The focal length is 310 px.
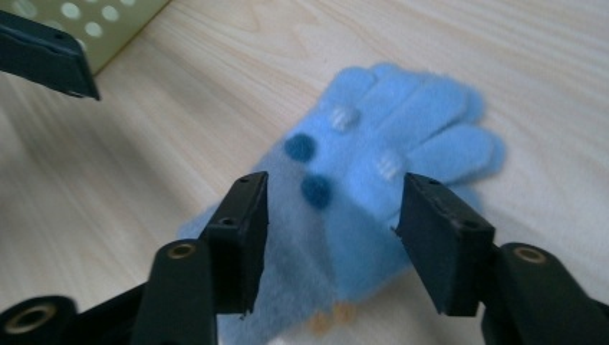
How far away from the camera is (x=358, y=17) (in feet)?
0.57

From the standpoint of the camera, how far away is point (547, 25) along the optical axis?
0.470 feet

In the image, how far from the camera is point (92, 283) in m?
0.17

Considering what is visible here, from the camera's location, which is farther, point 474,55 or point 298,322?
point 474,55

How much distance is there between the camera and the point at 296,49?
18.1 cm

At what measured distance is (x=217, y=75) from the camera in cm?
19.2

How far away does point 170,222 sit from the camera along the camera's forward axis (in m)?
0.17

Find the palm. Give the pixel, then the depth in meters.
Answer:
(336, 229), 0.124 meters

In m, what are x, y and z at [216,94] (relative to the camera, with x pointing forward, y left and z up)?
(0.188, 0.053, 0.047)

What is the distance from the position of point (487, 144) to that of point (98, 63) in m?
0.24

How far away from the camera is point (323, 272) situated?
0.12 meters

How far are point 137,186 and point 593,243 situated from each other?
21.6cm

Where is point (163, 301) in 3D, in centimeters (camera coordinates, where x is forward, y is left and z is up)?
(5.2, 2.4, -2.2)

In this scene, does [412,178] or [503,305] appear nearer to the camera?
[503,305]

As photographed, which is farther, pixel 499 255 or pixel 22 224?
pixel 22 224

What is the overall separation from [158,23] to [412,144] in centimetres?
20.1

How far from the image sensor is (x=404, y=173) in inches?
5.11

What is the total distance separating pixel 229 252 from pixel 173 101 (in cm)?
15.5
